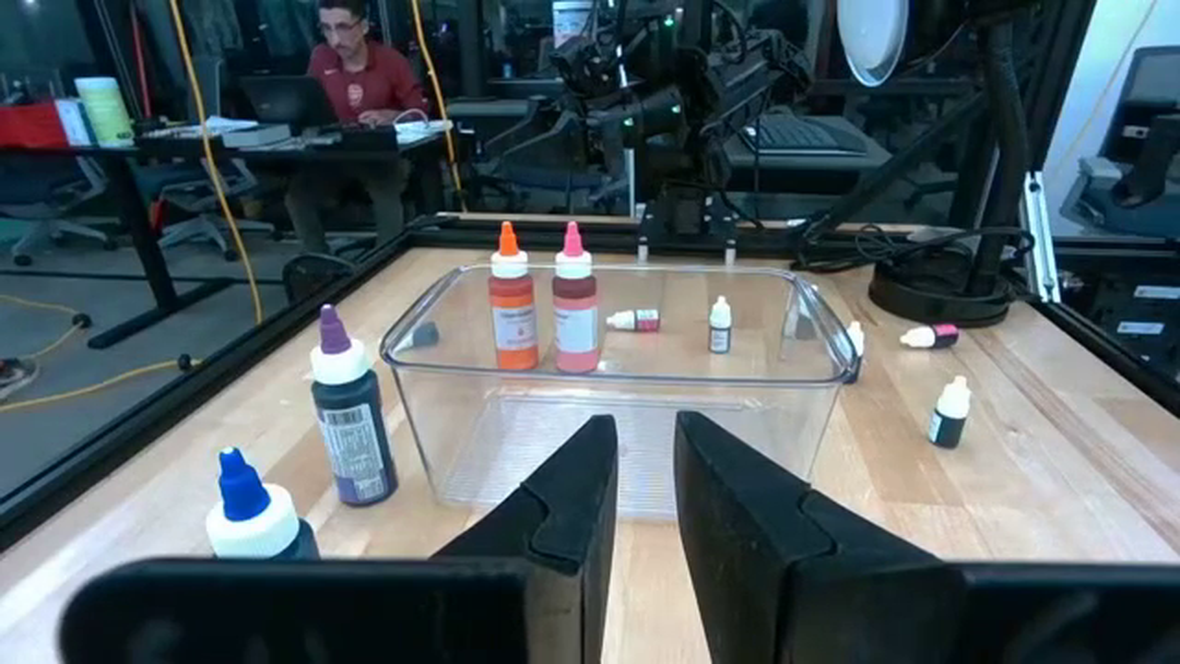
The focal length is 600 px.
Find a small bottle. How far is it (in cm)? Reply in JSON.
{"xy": [509, 283], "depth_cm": 46.0}
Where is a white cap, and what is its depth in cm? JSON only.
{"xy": [255, 537], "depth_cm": 20.0}
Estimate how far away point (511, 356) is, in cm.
48.8
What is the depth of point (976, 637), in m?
0.036
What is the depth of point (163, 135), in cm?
203.2
